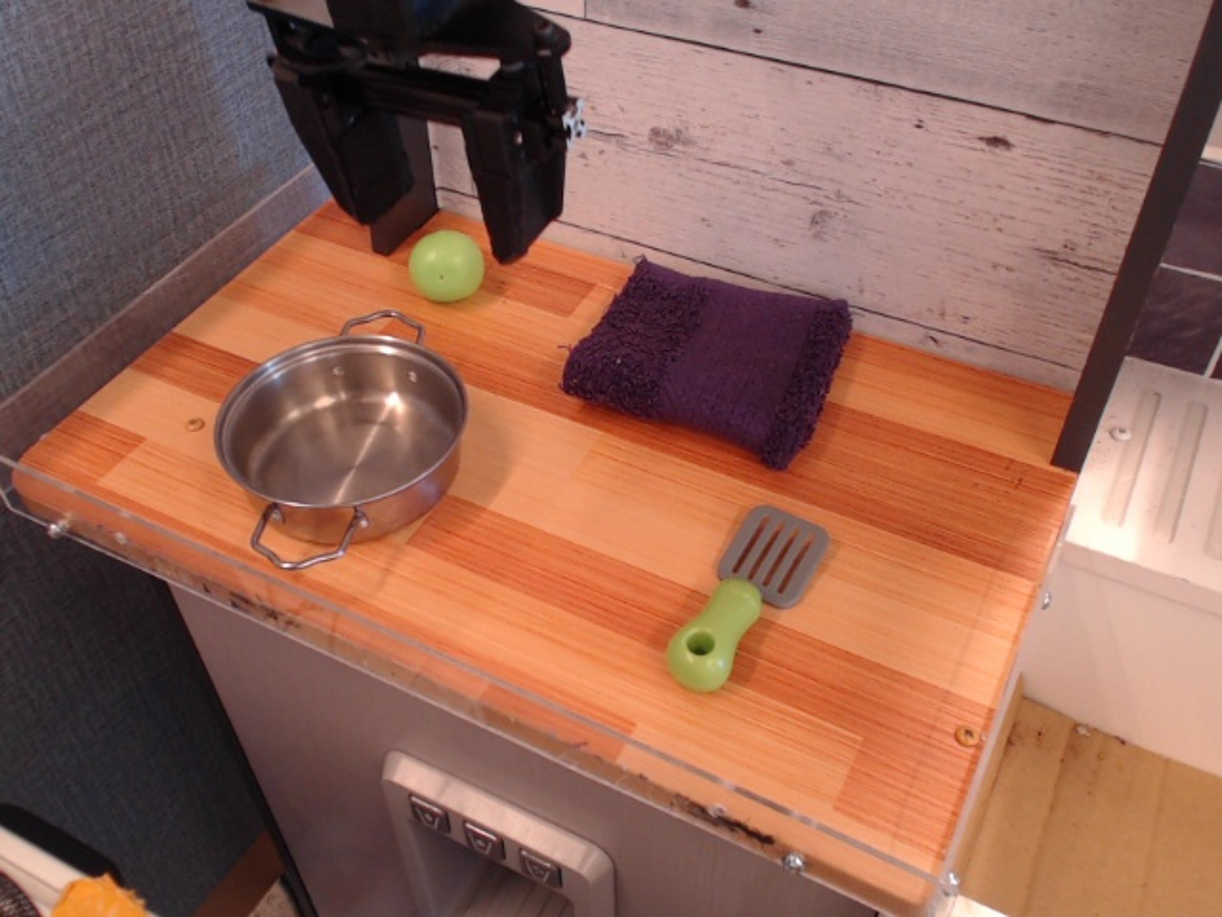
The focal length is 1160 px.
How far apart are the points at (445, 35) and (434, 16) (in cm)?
0.7
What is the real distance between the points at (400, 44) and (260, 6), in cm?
5.2
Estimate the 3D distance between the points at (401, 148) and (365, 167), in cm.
1.7
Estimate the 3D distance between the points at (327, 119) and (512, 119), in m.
0.066
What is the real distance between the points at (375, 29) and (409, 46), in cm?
1.0
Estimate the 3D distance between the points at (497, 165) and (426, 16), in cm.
4.0
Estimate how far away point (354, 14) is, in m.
0.292
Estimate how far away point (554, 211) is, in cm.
33.7
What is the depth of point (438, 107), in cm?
31.0
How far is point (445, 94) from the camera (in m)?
0.306
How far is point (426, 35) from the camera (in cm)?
29.1
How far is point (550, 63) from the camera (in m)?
0.284
